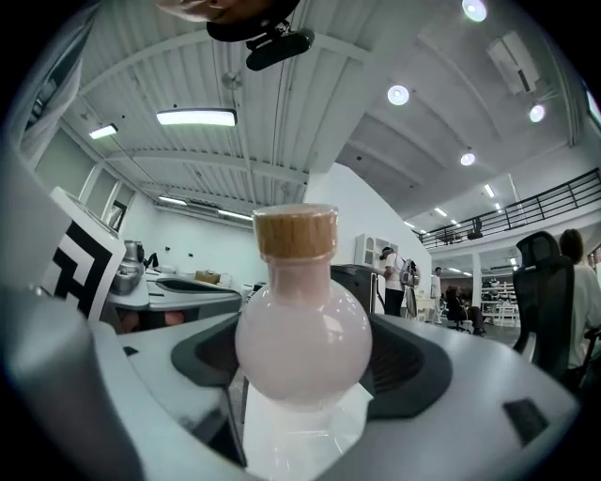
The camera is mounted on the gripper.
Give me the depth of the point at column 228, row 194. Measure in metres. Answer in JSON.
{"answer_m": 3.41}
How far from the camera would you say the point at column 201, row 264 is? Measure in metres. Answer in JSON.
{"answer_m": 4.31}
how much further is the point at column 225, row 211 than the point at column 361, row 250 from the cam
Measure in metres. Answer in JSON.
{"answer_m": 1.08}
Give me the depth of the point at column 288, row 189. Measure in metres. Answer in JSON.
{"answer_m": 2.83}
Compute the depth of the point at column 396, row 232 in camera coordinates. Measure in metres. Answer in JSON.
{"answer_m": 3.17}
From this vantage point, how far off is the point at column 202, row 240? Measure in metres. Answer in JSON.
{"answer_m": 4.42}
